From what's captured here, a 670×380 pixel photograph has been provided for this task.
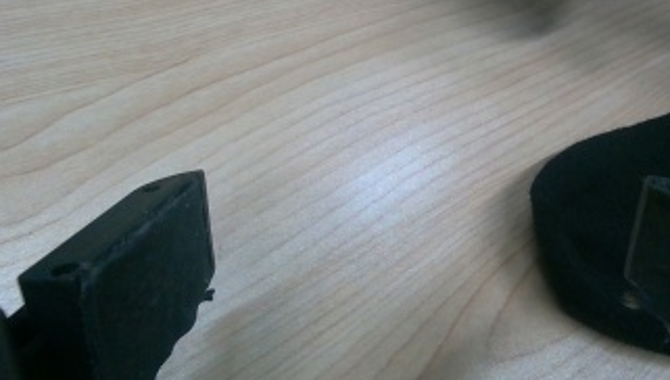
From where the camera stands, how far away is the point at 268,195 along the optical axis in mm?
136

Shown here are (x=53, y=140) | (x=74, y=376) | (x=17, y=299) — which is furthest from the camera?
(x=53, y=140)

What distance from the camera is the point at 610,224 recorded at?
0.444ft

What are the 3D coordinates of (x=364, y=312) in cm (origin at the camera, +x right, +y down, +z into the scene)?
(0.8, 3.2, 12.0)

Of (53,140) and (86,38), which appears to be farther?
(86,38)

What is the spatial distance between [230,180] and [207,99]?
0.109 ft

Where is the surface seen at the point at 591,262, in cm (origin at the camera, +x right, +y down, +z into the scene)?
(7.4, 2.1, 12.4)

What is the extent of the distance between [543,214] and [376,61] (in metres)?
0.085

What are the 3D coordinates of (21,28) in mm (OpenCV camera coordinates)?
(-104, -54, 159)

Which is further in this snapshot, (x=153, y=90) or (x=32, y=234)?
(x=153, y=90)

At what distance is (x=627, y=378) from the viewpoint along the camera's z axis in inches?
4.62

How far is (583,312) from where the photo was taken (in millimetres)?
125

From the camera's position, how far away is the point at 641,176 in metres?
0.154

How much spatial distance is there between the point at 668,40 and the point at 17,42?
282 mm

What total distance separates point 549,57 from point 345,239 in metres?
0.133

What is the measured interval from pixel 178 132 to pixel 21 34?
66 mm

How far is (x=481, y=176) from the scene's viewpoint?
0.150m

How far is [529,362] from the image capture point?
0.117m

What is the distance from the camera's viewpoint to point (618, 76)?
19.2 cm

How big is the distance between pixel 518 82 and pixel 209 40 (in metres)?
0.122

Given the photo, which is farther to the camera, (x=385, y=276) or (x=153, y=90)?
(x=153, y=90)

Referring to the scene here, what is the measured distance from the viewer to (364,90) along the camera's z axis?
165 mm

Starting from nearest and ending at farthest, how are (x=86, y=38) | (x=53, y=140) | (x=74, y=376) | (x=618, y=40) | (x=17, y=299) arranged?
1. (x=74, y=376)
2. (x=17, y=299)
3. (x=53, y=140)
4. (x=86, y=38)
5. (x=618, y=40)
